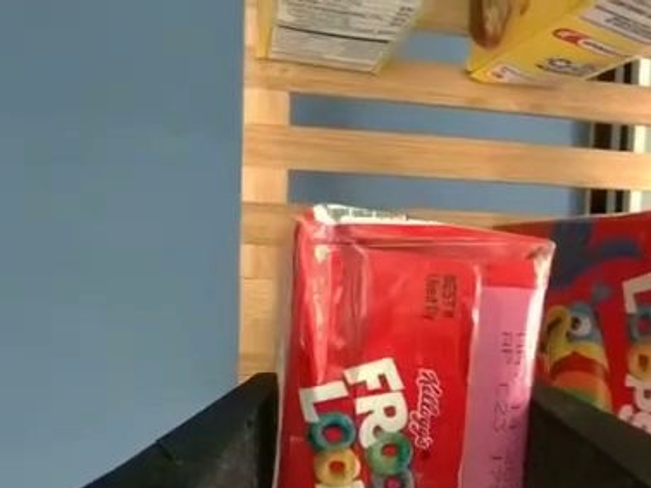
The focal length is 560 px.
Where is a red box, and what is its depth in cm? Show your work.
Position in the image: (398, 281)
Opposite edges: (281, 411), (520, 441)
Size in the image = sqrt((520 - 281)^2 + (441 - 411)^2) = 241 px
Real size: about 3.9 cm
Depth = focal length * real size / size in the image = 560 * 3.9 / 241 = 9.1 cm
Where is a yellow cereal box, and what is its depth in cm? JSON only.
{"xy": [333, 33], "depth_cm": 16.7}
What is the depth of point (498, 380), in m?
0.090
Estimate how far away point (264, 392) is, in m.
0.094
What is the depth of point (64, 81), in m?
0.339
